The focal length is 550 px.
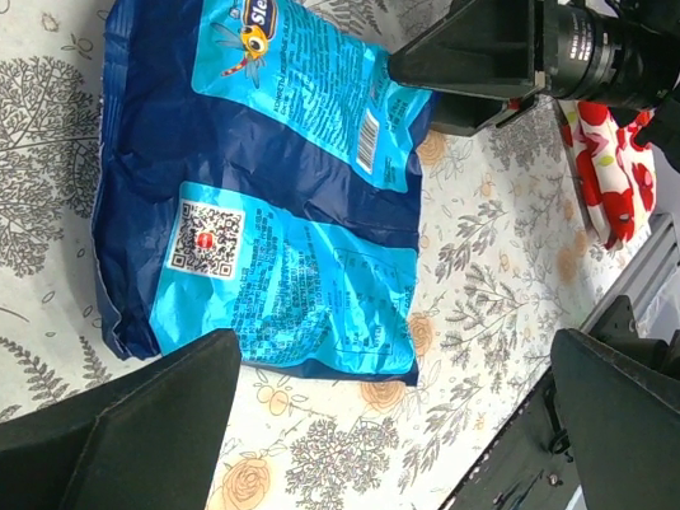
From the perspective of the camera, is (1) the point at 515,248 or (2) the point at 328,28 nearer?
(2) the point at 328,28

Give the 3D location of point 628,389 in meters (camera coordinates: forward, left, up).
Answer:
(0.095, -0.053, -0.025)

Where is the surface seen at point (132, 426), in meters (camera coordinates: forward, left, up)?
(0.095, 0.034, -0.029)

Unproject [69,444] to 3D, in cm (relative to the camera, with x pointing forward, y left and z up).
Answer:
(7.8, 3.6, -2.6)

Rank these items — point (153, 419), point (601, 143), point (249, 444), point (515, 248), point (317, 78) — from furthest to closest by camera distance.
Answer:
point (601, 143), point (515, 248), point (249, 444), point (317, 78), point (153, 419)

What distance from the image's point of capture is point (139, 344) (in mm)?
222

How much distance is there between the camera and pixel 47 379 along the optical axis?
22.8cm

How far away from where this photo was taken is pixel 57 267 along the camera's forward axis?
23.4 centimetres

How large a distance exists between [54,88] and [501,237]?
12.70 inches

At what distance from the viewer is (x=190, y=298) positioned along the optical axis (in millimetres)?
226

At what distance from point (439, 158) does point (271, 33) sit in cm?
18.2

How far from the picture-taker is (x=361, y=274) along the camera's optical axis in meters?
0.286

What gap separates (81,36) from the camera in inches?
9.71

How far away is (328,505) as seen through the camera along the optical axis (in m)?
0.309

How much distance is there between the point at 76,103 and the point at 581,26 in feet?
0.913

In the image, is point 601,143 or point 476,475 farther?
point 601,143

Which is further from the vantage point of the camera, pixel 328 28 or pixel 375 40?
pixel 375 40

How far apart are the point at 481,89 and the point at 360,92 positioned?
0.070 m

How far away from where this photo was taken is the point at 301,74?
254mm

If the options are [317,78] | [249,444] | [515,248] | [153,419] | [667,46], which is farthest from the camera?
[515,248]

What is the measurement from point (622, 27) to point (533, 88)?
0.090 meters

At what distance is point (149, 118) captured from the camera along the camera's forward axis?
221mm

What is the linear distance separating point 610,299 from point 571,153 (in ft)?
0.550
